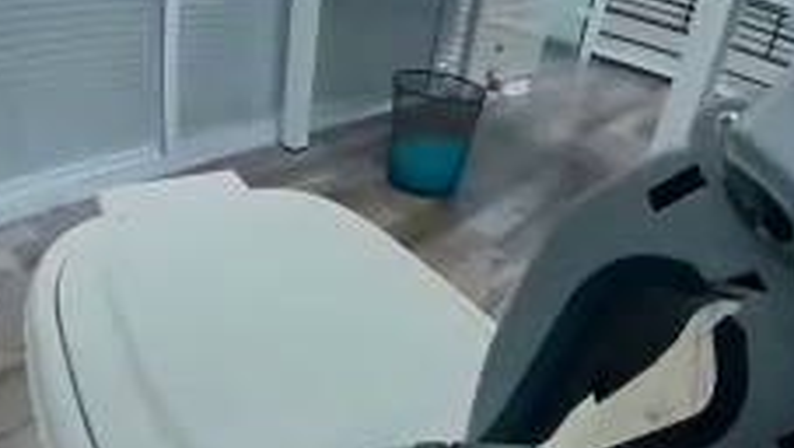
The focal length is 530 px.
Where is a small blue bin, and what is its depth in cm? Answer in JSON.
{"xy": [435, 131], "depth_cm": 129.4}
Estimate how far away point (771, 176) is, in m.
0.081
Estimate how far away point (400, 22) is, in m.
1.694
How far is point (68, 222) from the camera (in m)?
0.915
